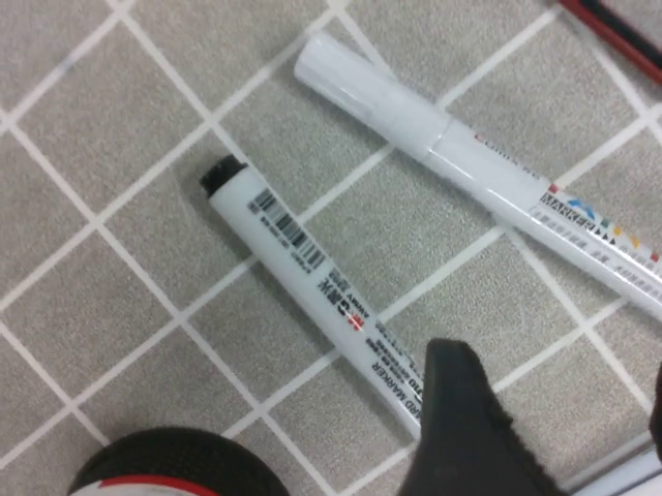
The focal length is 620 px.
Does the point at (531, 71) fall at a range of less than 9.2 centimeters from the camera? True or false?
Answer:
False.
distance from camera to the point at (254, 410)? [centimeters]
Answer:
Roughly 19.9 centimeters from the viewpoint.
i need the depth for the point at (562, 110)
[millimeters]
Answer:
Estimated at 173 millimeters.
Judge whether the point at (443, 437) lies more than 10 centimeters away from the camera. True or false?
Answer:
False.
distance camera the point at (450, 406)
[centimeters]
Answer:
It's roughly 8.5 centimeters from the lens.
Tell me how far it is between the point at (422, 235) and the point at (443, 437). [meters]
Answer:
Roughly 0.112 meters in a straight line.
